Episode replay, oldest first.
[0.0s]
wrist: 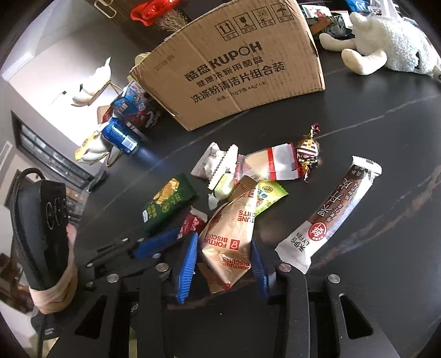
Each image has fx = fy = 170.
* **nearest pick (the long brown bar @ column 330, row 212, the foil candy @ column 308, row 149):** long brown bar
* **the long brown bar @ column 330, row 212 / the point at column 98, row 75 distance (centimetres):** 65.9
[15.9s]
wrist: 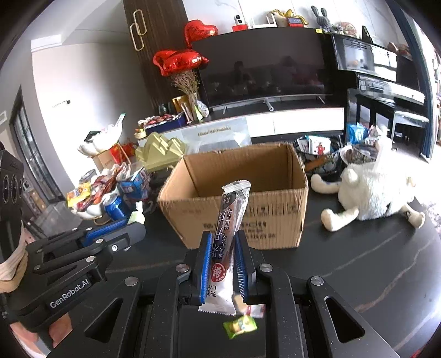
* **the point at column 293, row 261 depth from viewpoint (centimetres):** 27.3
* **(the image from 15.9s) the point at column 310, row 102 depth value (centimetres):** 126.6
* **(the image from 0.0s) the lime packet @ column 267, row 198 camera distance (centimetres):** 14.0
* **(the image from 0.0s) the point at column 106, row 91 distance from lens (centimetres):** 182.7
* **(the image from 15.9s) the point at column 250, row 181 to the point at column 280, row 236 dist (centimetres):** 15.2
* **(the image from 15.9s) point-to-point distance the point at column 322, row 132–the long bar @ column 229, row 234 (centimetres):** 150.1
